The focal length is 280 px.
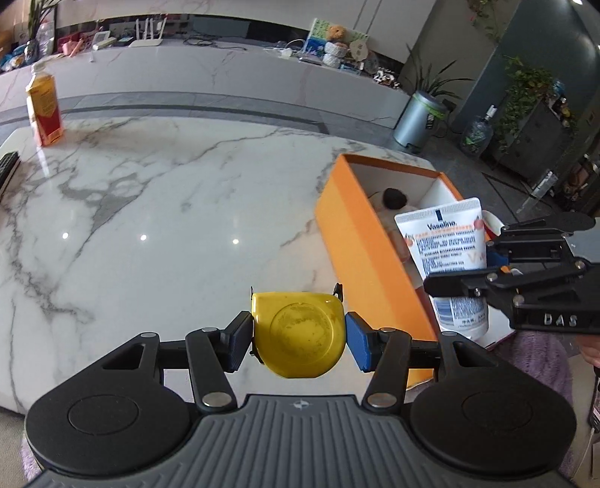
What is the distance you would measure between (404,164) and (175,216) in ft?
1.163

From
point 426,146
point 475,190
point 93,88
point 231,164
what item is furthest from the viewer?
point 426,146

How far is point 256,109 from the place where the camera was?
151.2 centimetres

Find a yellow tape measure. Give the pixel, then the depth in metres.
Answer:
[299,334], 0.136 metres

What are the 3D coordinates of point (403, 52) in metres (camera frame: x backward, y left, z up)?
(-1.637, -0.767, 1.435)

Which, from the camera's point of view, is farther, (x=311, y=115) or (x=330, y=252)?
(x=311, y=115)

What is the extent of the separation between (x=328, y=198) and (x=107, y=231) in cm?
31.5

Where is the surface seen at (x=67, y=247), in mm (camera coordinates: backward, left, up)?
(-280, 310, -3)

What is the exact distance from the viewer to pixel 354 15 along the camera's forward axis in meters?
1.398

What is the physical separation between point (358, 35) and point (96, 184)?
1.903 m

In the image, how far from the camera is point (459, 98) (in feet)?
5.132

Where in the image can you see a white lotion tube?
(445,239)

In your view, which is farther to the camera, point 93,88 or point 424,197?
point 93,88

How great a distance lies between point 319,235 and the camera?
421 millimetres

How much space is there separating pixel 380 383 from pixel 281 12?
6.520ft

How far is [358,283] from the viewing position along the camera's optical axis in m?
0.333

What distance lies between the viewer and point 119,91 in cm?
129.7

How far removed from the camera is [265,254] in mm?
370

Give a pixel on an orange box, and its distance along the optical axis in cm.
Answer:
(352, 225), 34.2 cm

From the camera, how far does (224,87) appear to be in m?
1.498
